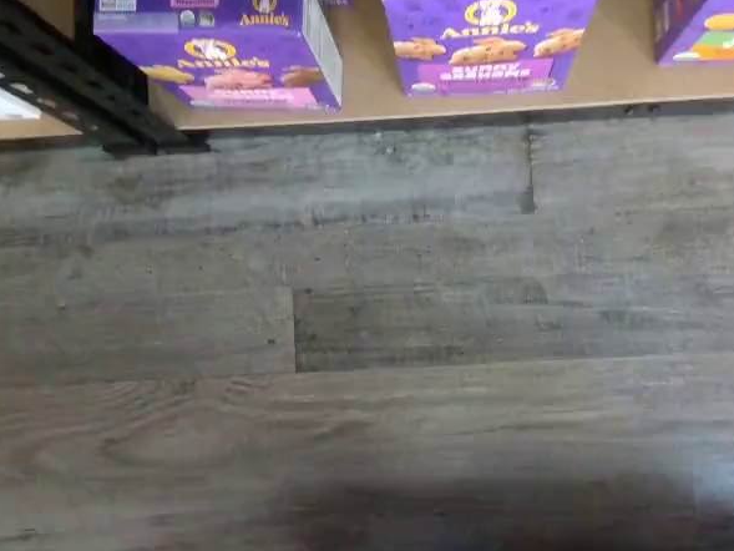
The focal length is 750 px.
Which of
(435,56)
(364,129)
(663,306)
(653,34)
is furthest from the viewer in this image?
(364,129)

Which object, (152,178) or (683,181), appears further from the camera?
(152,178)

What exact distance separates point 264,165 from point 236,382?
0.218 m

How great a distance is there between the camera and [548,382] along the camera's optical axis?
27.77 inches

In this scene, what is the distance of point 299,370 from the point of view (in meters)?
0.736

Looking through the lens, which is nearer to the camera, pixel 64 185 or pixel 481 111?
pixel 481 111

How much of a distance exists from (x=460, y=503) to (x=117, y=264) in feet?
1.353

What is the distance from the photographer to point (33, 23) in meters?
0.469

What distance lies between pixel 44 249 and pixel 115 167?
11.0cm

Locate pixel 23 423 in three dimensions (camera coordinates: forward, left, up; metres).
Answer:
(0.764, 0.344, -0.148)

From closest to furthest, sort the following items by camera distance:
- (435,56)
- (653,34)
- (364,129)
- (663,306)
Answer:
1. (435,56)
2. (653,34)
3. (663,306)
4. (364,129)

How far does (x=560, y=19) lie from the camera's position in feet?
1.688

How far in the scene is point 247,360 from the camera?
29.27 inches

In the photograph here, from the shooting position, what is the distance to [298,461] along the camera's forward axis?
2.388 ft

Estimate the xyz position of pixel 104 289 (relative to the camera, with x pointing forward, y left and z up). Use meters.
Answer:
(0.767, 0.265, -0.015)

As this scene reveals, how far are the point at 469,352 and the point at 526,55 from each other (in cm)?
28.1

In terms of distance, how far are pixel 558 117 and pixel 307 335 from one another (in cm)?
32.5

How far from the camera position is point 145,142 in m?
0.745

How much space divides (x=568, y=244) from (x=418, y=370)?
0.618 feet

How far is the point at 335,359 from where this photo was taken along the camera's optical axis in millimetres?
733

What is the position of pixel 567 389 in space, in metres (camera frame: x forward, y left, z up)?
(0.703, -0.189, -0.107)

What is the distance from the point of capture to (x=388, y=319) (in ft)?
2.394
